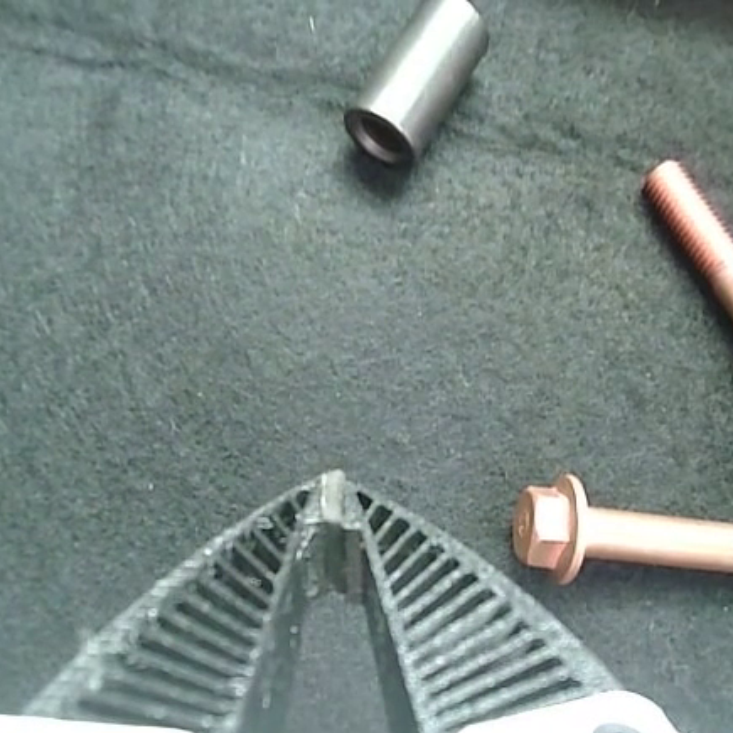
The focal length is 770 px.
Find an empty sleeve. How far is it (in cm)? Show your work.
Position in the image: (417, 81)
Edge pixels: (385, 57), (454, 103)
Size in pixels = √((454 − 385)² + (103 − 57)²) = 83 px
Physical size ≈ 1.7 cm
Distance = focal length × physical size / size in pixels = 770 × 1.7 / 83 = 15.8 cm
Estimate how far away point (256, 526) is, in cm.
11.0
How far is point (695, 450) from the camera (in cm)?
15.8
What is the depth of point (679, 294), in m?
0.166
